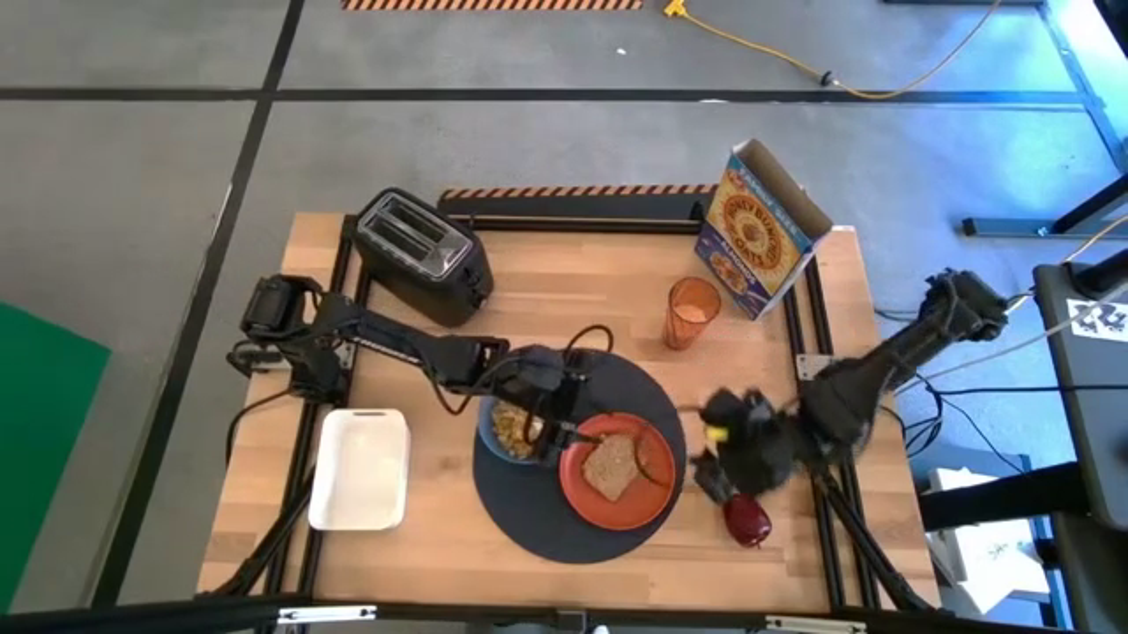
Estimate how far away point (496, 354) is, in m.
0.77
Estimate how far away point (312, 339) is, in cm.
69.4
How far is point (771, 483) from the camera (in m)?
0.64
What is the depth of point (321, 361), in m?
0.90
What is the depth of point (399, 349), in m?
0.71
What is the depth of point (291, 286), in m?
0.72
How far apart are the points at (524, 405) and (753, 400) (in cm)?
33.4
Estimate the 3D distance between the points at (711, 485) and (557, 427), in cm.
22.9
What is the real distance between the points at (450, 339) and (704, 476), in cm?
38.4
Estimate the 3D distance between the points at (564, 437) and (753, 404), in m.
0.28
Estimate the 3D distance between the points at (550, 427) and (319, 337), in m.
0.34
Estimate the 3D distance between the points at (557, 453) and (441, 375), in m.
0.20
